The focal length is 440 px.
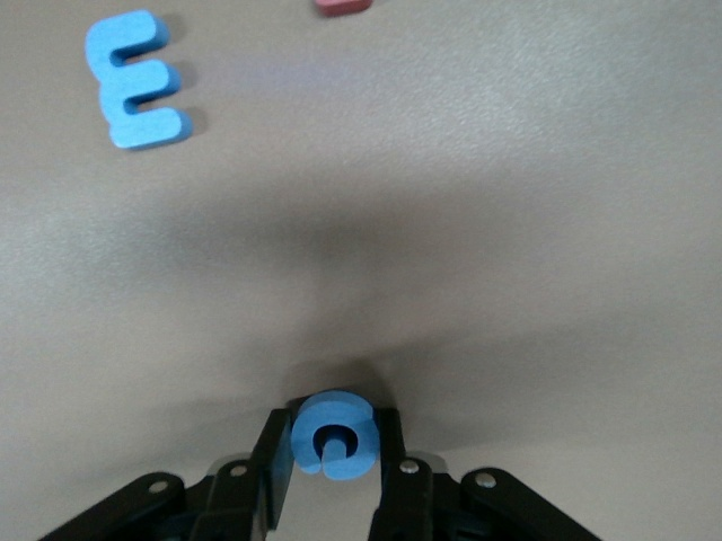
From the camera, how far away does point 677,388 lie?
143 mm

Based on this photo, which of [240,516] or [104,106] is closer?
[240,516]

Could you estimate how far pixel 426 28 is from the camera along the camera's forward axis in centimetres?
12.7

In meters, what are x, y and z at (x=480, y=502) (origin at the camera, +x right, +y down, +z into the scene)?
(0.027, 0.054, 0.102)

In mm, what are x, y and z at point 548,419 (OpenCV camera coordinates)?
(64, 51, 150)

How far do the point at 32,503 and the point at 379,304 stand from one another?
170mm

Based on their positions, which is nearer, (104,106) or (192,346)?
(104,106)

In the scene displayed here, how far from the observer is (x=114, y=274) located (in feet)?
0.505

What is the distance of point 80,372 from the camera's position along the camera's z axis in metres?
0.164

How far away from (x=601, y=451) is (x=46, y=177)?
0.703 ft

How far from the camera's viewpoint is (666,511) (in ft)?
0.504

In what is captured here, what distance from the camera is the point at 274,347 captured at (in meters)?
0.154

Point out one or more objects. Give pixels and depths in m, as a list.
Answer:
- blue E-shaped letter [132,81]: 0.131 m
- round blue letter [332,434]: 0.155 m

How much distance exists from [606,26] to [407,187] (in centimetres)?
7.1

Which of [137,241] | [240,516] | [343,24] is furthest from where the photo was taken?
[137,241]

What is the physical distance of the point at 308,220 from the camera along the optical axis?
0.143 m

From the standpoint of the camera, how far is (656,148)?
12.8cm

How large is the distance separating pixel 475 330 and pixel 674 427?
7.6 cm
